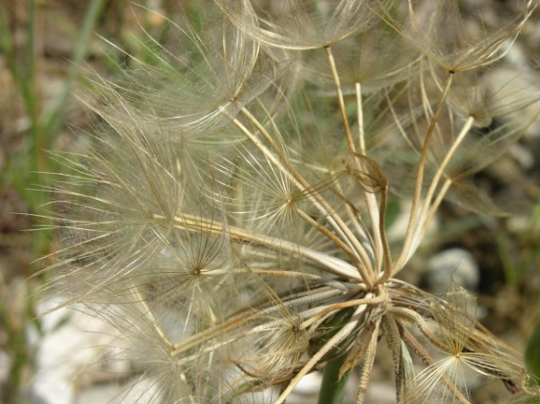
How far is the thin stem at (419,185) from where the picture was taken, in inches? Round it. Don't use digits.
Seven inches

